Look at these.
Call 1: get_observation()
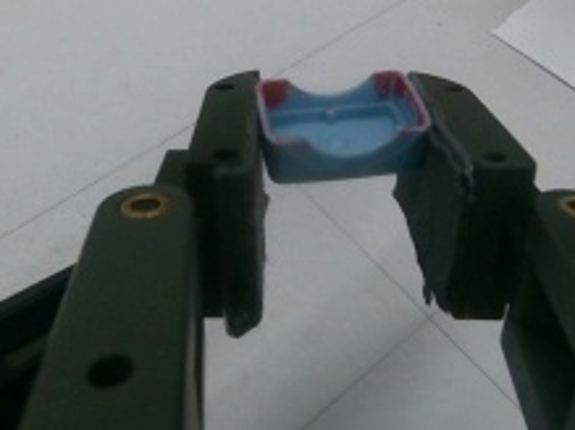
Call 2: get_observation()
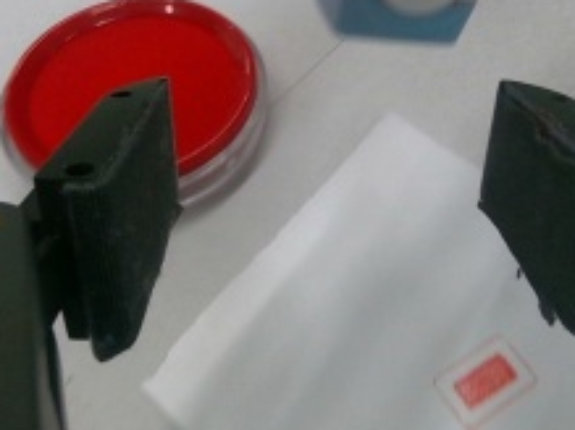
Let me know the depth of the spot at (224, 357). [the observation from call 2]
Approximately 14.2 cm
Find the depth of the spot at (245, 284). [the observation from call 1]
Approximately 8.2 cm
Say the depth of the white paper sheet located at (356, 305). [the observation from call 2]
Approximately 14.8 cm
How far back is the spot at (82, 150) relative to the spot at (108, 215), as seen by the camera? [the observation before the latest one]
Approximately 10.5 cm
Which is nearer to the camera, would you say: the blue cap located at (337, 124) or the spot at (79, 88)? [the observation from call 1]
The blue cap located at (337, 124)
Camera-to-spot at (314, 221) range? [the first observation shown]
Approximately 16.2 cm
